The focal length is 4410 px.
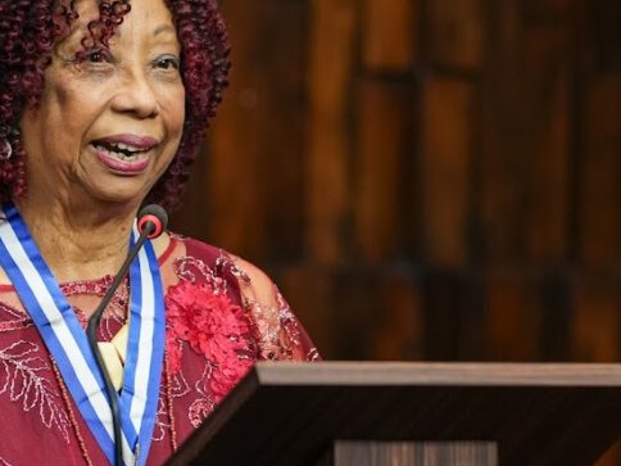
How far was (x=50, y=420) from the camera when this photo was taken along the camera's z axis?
16.1 feet

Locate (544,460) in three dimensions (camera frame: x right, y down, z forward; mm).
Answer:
(214, 208, 4040)

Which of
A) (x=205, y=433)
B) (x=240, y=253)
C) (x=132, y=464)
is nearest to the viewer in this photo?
(x=205, y=433)

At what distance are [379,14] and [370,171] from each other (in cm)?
34

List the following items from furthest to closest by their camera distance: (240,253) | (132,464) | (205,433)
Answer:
(240,253)
(132,464)
(205,433)

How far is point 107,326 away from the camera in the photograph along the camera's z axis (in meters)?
5.11

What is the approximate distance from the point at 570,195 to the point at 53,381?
4.76m

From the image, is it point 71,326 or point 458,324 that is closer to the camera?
point 71,326

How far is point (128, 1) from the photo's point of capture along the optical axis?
198 inches

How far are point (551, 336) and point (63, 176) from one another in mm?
4527

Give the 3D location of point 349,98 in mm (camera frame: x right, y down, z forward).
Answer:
(83, -286, 9376)

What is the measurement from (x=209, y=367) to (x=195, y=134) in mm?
334

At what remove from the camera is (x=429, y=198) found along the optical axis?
9402mm

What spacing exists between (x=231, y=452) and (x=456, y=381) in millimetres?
200

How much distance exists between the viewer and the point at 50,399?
4.91 metres

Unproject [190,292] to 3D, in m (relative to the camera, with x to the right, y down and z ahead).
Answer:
(-0.14, 0.07, 5.28)

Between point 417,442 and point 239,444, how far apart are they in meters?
0.20

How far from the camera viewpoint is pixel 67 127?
5043mm

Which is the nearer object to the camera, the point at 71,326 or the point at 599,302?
the point at 71,326

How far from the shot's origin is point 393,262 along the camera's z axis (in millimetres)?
9391

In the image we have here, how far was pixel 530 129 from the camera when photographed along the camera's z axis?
31.4 ft

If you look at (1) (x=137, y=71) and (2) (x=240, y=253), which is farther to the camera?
(2) (x=240, y=253)

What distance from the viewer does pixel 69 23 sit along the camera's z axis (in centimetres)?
503
